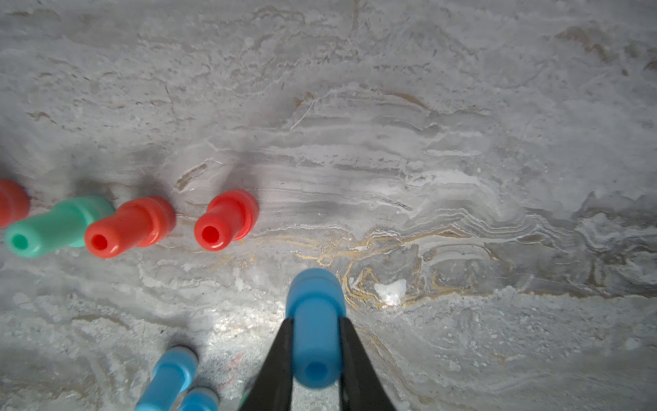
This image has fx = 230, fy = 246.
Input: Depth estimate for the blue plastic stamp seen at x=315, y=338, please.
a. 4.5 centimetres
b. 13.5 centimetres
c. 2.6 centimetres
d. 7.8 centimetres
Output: d.
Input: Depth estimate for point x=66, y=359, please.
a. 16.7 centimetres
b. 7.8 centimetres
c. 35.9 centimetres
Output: a.
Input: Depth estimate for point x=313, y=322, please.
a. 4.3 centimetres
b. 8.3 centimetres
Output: b.
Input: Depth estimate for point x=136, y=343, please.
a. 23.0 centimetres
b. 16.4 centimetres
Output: b.
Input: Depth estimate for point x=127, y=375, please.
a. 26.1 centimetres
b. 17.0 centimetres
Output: b.
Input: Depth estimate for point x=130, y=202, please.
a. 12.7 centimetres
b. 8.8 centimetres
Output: a.
